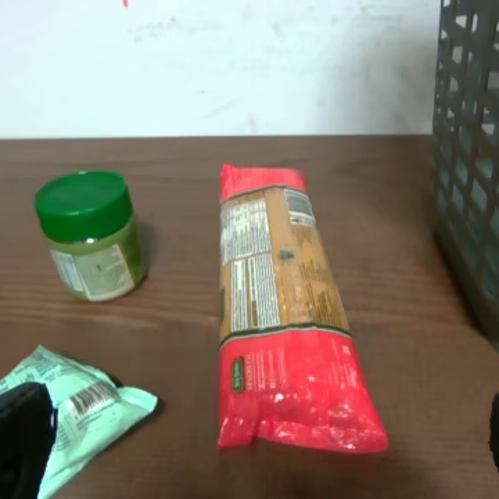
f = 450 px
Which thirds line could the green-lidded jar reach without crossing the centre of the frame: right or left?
left
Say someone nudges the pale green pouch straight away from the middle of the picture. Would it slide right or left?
left
